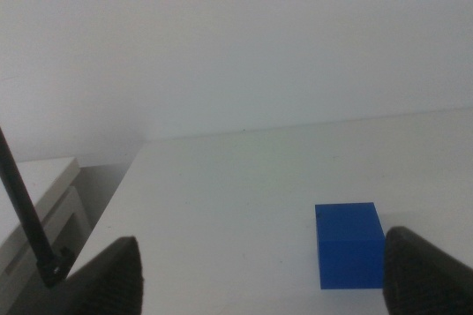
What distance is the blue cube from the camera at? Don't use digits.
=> Thirty centimetres.
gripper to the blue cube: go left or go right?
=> Right.
